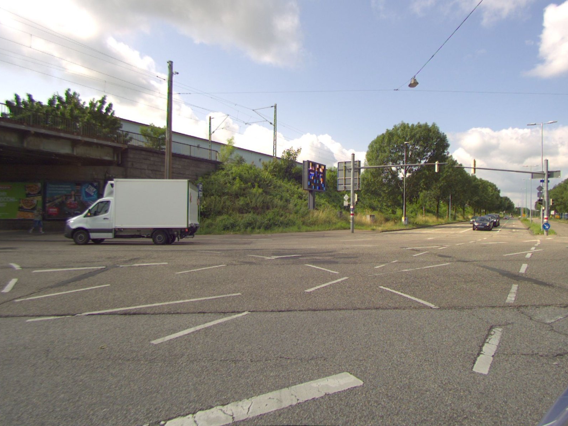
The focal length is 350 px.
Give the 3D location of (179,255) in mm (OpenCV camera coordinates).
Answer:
(-3395, 1321, 11676)

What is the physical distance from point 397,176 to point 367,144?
626 cm

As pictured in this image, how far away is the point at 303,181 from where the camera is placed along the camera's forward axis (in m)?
34.1

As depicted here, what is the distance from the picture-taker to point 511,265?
846cm

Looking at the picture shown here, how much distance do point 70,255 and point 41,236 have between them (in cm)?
1174

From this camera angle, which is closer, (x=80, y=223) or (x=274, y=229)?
(x=80, y=223)

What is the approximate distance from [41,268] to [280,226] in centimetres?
2032

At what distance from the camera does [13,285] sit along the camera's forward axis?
6954 mm

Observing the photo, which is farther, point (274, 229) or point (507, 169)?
point (507, 169)

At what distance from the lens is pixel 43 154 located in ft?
82.3

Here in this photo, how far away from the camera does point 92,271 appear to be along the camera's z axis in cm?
845

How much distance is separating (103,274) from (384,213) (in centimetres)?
4664

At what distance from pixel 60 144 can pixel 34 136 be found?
1.51 meters

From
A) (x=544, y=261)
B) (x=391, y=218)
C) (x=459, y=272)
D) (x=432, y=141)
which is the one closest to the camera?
(x=459, y=272)

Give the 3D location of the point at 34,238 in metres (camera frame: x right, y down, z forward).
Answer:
(-14.01, 1.35, 20.46)

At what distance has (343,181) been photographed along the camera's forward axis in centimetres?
2982

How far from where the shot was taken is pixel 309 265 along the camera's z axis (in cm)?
883

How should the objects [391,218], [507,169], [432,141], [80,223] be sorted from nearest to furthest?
[80,223] → [507,169] → [432,141] → [391,218]

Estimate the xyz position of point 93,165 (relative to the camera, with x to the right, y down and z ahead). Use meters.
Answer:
(-13.67, -3.27, 25.89)

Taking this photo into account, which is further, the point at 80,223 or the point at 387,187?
the point at 387,187

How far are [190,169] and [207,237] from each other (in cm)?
1167

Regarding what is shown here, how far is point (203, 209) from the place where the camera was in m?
27.8

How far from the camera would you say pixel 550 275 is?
7251 millimetres
